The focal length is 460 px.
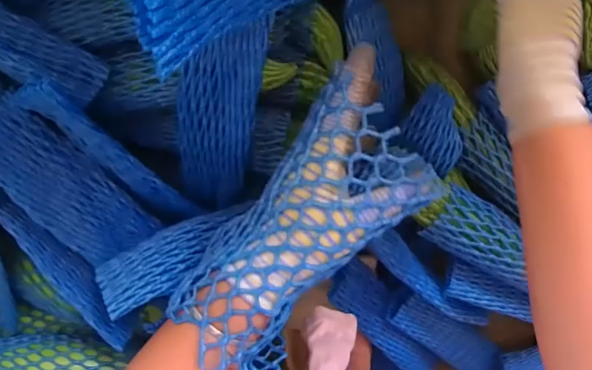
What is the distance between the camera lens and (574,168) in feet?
0.73

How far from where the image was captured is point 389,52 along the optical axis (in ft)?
1.19

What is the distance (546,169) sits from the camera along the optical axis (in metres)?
0.23

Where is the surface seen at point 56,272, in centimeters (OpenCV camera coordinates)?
(-20.0, 7.0, 33.0)

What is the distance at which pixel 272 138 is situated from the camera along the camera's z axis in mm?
359

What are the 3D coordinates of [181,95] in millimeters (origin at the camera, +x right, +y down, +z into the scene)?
(-80, -60, 302)

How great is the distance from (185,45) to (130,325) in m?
0.27

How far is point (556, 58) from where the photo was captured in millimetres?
224

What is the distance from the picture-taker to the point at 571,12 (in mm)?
235

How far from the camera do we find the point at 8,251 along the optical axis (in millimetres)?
341

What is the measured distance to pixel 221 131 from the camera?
12.88 inches

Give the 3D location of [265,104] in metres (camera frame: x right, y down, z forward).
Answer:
(-0.025, -0.064, 0.362)

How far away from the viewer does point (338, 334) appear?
0.32 metres
